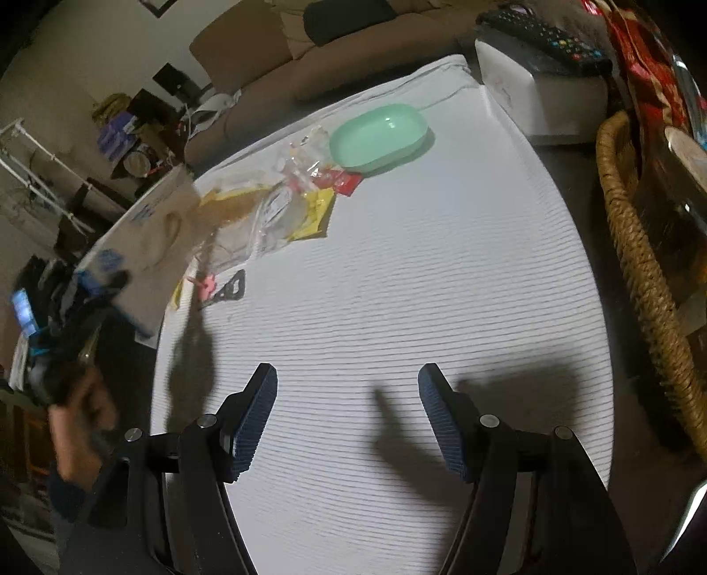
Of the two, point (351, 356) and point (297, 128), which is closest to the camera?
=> Point (351, 356) and point (297, 128) differ in depth, and the closer of them is point (351, 356).
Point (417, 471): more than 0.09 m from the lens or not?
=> yes
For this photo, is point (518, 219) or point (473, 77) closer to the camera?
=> Between point (518, 219) and point (473, 77), the one more in the foreground is point (518, 219).
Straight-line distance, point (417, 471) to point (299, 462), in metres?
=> The Euclidean distance from point (417, 471) to point (299, 462) measures 0.104 m.
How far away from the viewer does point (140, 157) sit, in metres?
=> The distance from the camera to point (140, 157) is 1.255 m.
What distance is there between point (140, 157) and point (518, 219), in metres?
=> The direct distance between point (140, 157) and point (518, 219) works out to 2.039 m.
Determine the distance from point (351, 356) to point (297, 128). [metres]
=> The straight-line distance between point (351, 356) and point (297, 128) is 0.443 m.
